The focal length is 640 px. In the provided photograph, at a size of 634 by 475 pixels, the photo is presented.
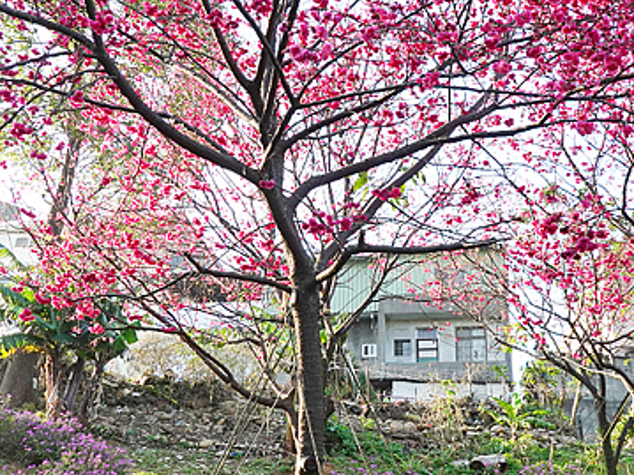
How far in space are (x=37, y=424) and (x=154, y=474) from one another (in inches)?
61.2

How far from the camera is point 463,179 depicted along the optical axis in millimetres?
6657

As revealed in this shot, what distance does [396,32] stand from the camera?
3791 mm

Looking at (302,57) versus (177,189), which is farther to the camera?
(177,189)

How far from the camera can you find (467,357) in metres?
22.6

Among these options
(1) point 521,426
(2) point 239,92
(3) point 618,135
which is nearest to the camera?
(3) point 618,135

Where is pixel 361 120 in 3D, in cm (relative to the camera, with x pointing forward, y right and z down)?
(548, 39, -102)

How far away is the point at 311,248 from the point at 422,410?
7443mm

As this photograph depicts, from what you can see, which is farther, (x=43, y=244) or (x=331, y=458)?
(x=331, y=458)

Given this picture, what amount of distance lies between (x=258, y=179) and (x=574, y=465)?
788 centimetres

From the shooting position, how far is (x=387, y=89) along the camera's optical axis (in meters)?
3.42

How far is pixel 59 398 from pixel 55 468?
2720mm

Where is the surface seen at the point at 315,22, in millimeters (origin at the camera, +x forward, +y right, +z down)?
(4112, -10, -1423)

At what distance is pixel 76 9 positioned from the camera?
3.82 m

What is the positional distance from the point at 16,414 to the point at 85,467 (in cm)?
226

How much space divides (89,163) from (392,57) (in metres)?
9.14

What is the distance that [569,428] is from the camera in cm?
1240

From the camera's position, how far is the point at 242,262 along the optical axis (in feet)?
20.5

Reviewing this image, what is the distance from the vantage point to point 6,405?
30.9 feet

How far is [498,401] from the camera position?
1249 centimetres

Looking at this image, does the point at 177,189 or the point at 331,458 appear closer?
the point at 177,189

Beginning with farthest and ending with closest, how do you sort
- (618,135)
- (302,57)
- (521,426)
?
(521,426), (618,135), (302,57)

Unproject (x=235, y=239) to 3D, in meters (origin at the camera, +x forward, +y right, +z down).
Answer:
(6.32, -0.78, 0.01)
